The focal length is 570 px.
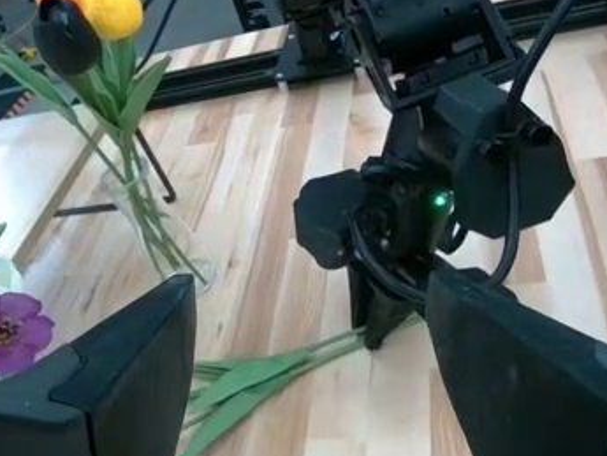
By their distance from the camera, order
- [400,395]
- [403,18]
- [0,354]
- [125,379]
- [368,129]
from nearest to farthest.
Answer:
1. [125,379]
2. [0,354]
3. [403,18]
4. [400,395]
5. [368,129]

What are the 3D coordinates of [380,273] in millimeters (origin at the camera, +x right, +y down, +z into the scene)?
(49, 29, 374)

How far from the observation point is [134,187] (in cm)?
46.5

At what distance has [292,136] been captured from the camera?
0.689 metres

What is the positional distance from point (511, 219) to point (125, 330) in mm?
268

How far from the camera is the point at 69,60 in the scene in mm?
306

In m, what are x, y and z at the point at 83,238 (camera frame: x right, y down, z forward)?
(-0.263, 0.012, 0.664)

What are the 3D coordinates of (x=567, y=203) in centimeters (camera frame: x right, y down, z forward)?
(22.6, -2.2, 50.4)

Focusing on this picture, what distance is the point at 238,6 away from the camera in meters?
2.468

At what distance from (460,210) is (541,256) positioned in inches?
7.60

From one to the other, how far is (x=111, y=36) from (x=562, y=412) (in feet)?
1.086

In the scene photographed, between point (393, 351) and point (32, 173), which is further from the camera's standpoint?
point (32, 173)

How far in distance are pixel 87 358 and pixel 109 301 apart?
53.8 cm

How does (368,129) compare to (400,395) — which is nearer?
(400,395)

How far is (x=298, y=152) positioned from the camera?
66.4cm

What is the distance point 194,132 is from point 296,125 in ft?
0.498

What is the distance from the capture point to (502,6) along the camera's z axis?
72.1cm

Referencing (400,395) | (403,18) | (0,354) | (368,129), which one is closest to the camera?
(0,354)

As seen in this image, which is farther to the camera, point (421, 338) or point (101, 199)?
point (101, 199)

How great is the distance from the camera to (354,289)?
0.443 m

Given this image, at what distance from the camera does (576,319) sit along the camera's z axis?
429mm

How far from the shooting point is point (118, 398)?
6.5cm

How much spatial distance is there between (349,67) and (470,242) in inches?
13.17
